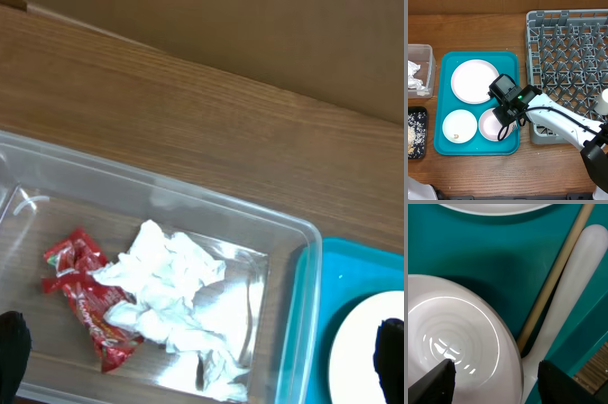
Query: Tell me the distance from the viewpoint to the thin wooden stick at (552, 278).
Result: 13.1 centimetres
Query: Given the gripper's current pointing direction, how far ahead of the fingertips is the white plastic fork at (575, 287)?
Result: 4.7 centimetres
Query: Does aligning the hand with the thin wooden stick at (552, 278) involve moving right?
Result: Yes
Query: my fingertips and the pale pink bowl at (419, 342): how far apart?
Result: 8.4 centimetres
